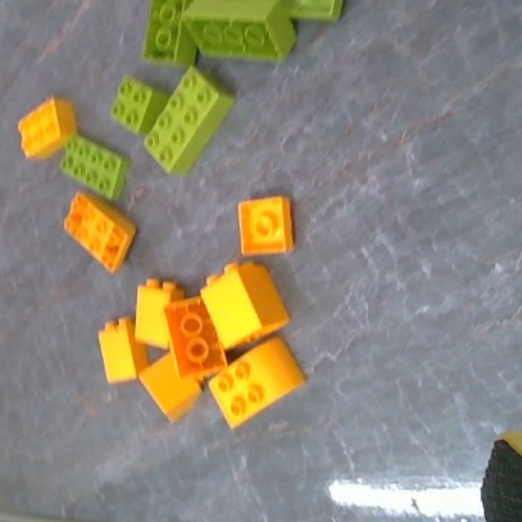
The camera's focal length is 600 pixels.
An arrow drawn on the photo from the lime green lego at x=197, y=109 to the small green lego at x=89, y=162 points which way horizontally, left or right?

Left

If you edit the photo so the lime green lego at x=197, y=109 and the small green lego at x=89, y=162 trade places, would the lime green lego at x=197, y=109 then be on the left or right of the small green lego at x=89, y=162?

Left

